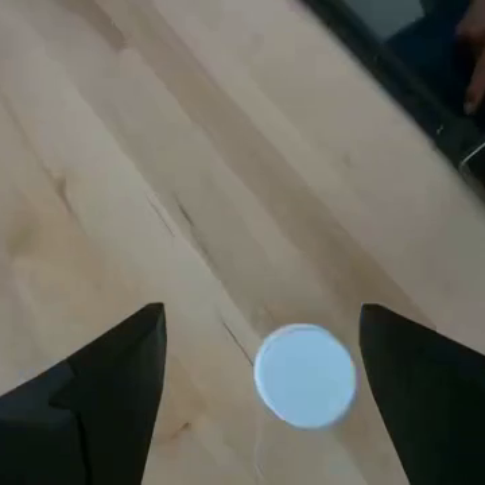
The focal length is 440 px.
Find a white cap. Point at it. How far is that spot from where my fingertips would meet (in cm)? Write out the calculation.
Where the fingertips would meet: at (265, 323), depth ≈ 11.0 cm
White cap: at (303, 365), depth ≈ 16.7 cm
Forward = object depth - fingertip depth = 16.7 - 11.0 = 5.7 cm
Right of the fingertips ≈ 2.0 cm
Down from the fingertips ≈ 2.6 cm
Distance = √(forward² + right² + down²) = √(5.7² + 2.0² + 2.6²) = 6.6 cm
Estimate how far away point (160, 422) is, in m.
0.235
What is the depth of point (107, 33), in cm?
27.5
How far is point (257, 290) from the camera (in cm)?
24.2
